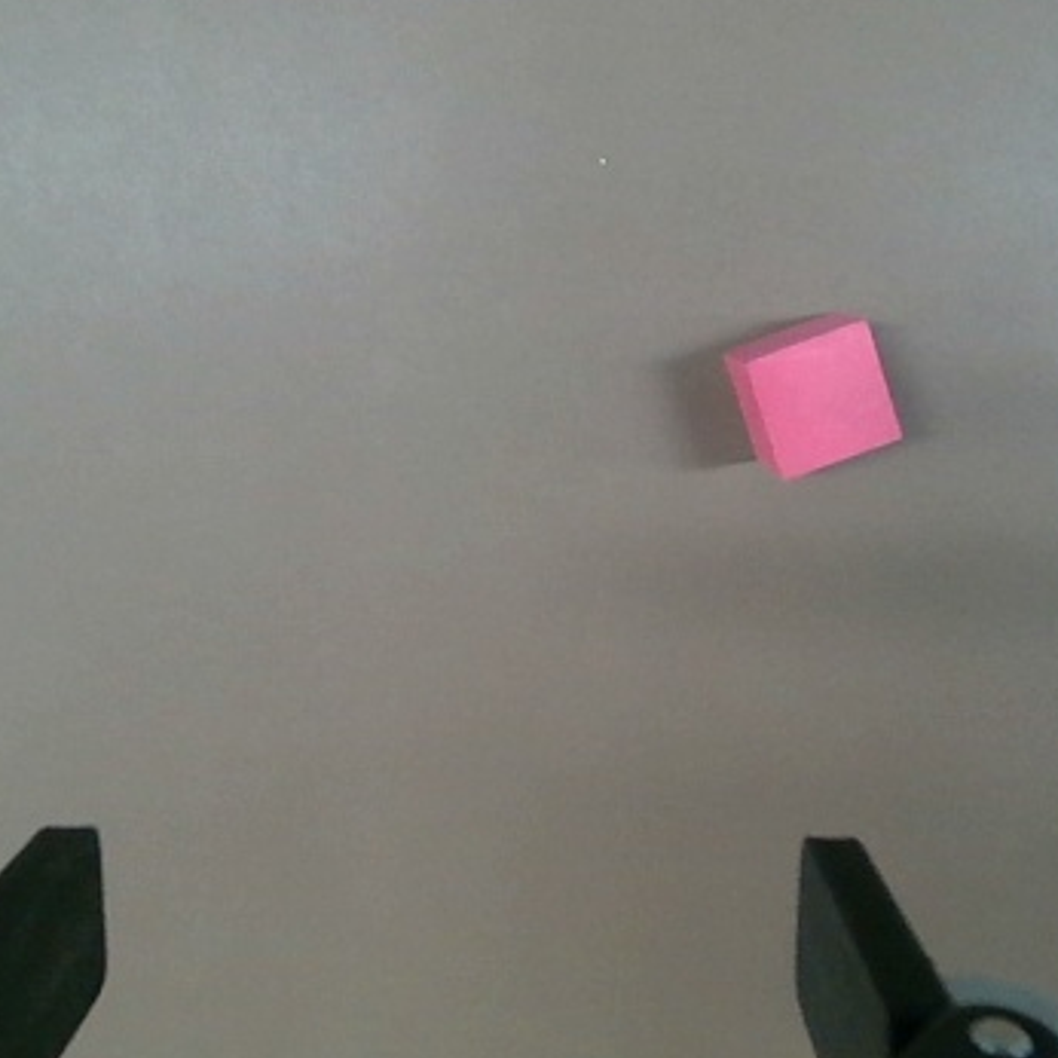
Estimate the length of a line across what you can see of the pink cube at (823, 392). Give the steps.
Physical size ≈ 6.5 cm
Edges: (747, 418), (883, 372)
Size in the image = √((883 − 747)² + (418 − 372)²) = 144 px
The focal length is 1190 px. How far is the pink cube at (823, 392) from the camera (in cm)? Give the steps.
Distance from the camera = focal length × physical size ÷ size in the image = 1190 × 6.5 ÷ 144 = 53.7 cm
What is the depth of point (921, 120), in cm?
58.1
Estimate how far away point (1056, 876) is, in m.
0.65
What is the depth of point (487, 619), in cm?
62.4
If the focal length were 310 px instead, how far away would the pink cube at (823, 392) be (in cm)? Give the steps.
Distance from the camera = focal length × physical size ÷ size in the image = 310 × 6.5 ÷ 144 = 14.0 cm
